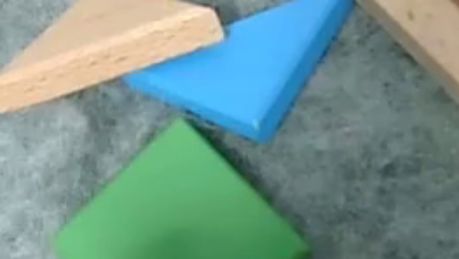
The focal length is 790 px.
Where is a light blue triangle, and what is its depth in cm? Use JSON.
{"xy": [243, 83], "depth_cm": 13.6}
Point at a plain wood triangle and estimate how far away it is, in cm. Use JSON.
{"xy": [119, 30], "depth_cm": 13.8}
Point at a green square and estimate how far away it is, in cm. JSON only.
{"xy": [177, 228], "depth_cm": 13.6}
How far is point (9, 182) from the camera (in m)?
0.153
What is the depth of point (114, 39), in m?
0.137
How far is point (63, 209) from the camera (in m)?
0.150
